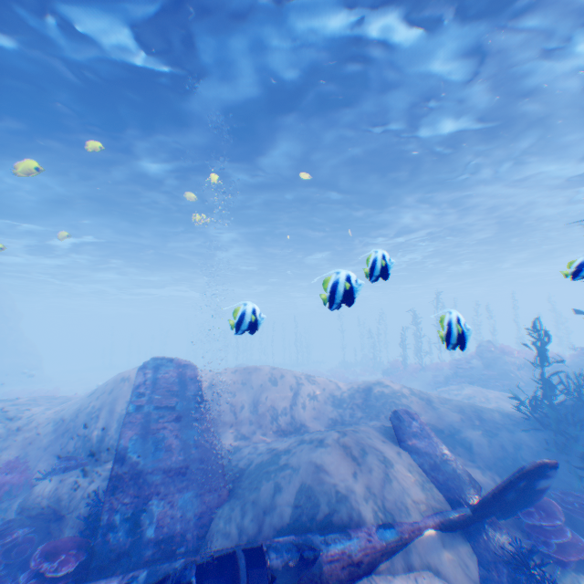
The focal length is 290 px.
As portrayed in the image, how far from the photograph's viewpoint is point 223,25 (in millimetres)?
7742

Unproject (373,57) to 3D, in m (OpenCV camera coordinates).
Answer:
(2.46, -7.06, 8.81)

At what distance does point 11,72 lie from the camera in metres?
8.87

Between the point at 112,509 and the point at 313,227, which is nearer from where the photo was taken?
the point at 112,509

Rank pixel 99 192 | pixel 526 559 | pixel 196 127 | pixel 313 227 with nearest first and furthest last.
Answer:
pixel 526 559, pixel 196 127, pixel 99 192, pixel 313 227

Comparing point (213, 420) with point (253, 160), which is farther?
point (253, 160)

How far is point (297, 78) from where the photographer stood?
31.0ft

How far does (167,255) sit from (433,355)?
165ft

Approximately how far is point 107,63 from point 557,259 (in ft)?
155

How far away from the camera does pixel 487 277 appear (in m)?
46.9

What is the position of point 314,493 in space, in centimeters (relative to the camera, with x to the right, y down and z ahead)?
(44, 399, 580)

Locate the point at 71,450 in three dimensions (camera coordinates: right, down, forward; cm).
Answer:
(-739, 531, 979)

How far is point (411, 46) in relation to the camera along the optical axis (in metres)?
8.52

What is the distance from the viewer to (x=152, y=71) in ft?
29.6

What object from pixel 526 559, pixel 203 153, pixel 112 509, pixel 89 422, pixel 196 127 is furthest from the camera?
pixel 203 153

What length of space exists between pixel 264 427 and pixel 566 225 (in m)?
29.3

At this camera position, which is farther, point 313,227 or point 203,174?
point 313,227

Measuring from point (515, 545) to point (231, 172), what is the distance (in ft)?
51.4

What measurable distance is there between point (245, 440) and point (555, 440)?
8.91m

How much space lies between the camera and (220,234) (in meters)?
23.3

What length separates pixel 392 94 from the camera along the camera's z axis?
10.2m

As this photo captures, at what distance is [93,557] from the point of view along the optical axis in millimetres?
5414

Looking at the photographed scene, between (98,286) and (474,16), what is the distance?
4815 cm
